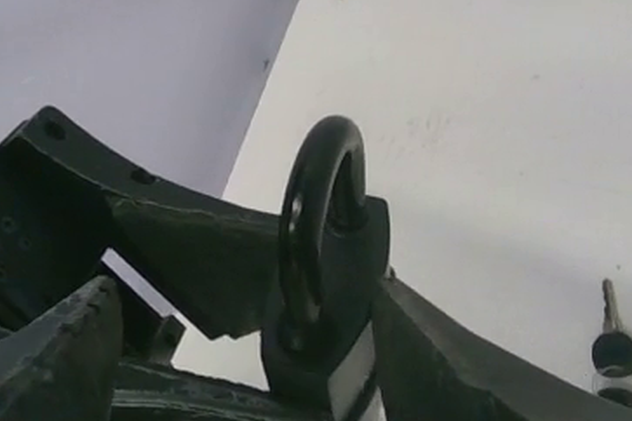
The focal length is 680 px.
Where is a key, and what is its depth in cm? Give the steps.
Pixel: (617, 352)
Opposite edges: (615, 296), (615, 378)
Apparent span = 378 - 296 = 82 px
Actual span: about 5.2 cm
Depth = focal length * actual span / apparent span = 680 * 5.2 / 82 = 43.1 cm
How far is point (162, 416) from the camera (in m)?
0.16
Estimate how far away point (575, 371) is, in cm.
43.7
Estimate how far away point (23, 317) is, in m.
0.20
